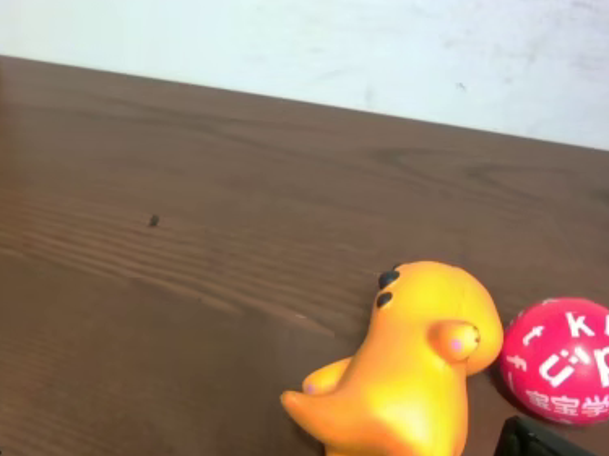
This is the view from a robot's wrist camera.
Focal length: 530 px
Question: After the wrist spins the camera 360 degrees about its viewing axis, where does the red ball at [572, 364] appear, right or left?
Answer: right

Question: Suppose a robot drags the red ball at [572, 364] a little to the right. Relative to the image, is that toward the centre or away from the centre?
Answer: away from the centre

